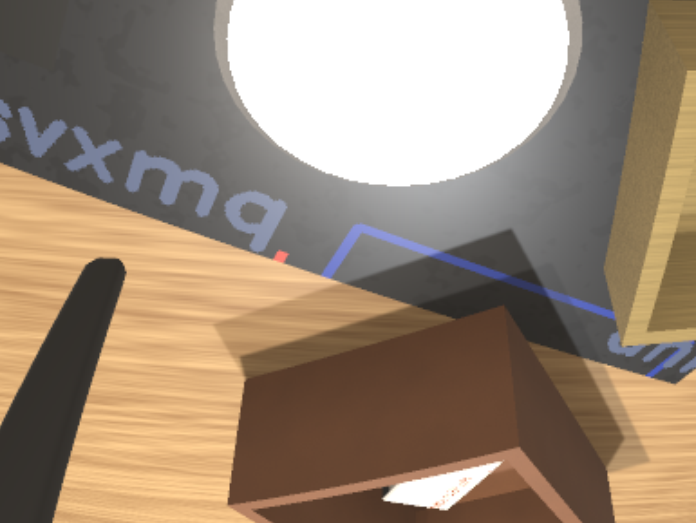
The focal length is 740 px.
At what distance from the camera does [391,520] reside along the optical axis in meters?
0.39

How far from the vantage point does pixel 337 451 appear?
0.904ft

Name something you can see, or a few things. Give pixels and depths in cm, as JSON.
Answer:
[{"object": "bin", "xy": [420, 431], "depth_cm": 26.2}, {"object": "can", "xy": [398, 15], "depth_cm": 15.2}]

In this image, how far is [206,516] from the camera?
456mm

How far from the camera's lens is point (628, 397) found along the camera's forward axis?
12.89 inches

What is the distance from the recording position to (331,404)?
0.957 ft

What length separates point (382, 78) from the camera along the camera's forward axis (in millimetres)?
164

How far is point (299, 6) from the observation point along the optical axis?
0.15 meters

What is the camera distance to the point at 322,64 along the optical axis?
0.16 metres
